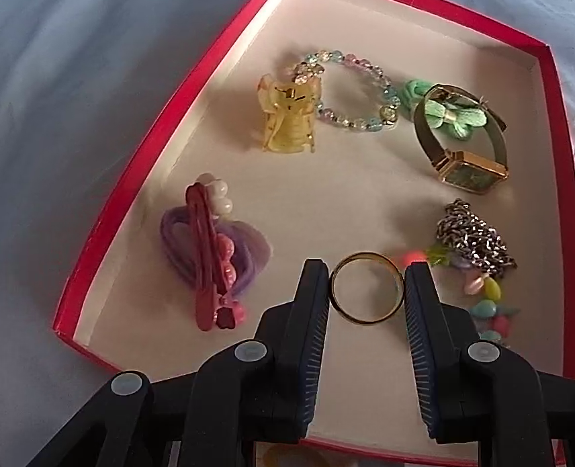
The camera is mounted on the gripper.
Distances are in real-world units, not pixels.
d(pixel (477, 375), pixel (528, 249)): 5.9 in
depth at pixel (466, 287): 7.0 in
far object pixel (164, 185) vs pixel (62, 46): Pixel (62, 46)
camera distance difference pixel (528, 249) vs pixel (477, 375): 4.7 in
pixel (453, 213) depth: 7.6 in
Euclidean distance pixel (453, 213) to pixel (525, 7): 10.2 in
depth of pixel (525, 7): 11.6 in
